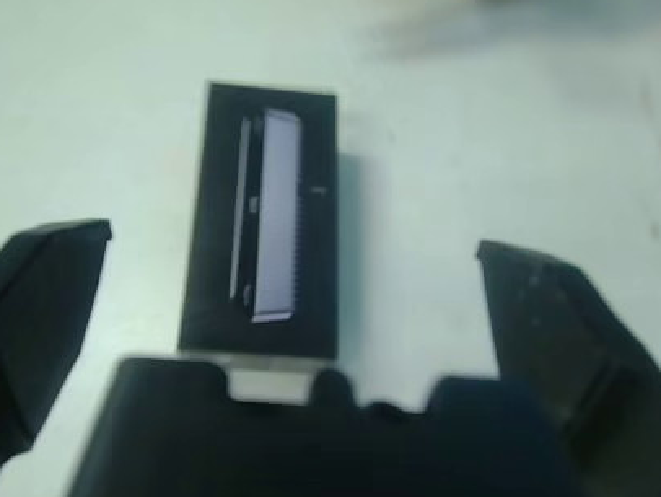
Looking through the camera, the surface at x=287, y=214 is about 0.204 meters away.
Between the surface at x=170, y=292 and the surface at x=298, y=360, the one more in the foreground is the surface at x=298, y=360.
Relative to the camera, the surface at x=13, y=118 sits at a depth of 0.261 meters.
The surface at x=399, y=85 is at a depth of 0.262 meters.
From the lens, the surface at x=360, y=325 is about 0.204 meters away.
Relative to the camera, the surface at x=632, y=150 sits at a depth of 0.240 meters.
